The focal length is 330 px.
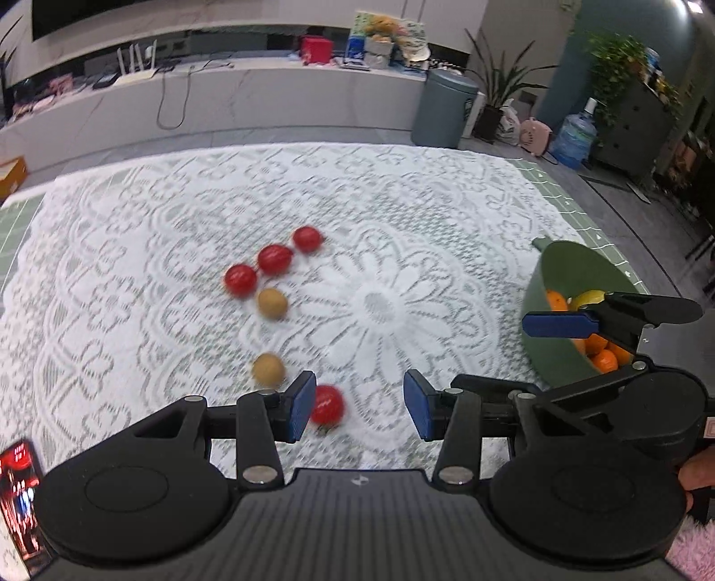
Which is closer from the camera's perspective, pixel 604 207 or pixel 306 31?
pixel 306 31

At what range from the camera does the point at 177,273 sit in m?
0.302

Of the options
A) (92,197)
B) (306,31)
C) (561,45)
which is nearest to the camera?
(92,197)

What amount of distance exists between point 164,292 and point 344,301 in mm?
179

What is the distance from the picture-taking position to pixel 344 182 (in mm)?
452

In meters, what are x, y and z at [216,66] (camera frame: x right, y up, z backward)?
(-0.633, 1.032, -1.120)

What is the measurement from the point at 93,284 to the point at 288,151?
0.349 m

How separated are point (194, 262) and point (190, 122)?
1.316 m

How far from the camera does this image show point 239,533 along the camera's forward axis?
1.69 inches

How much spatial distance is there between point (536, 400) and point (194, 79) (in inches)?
61.71

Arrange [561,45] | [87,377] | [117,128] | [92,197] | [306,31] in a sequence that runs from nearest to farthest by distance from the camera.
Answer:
[87,377]
[92,197]
[117,128]
[306,31]
[561,45]

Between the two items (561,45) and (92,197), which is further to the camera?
(561,45)

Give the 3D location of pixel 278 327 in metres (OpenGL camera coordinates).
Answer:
(-0.071, -0.025, -0.290)

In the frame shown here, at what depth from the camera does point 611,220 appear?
5.314ft

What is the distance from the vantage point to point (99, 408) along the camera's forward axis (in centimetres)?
20.4

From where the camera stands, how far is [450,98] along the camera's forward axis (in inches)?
50.47

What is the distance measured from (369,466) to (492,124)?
6.789ft

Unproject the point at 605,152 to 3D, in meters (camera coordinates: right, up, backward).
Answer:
(2.030, 1.212, -2.001)

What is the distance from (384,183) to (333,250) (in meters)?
0.175

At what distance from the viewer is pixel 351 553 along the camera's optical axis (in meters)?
0.041

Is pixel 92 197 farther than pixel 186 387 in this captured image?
Yes

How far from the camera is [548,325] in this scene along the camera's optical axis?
20.1cm

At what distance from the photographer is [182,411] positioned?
0.278ft
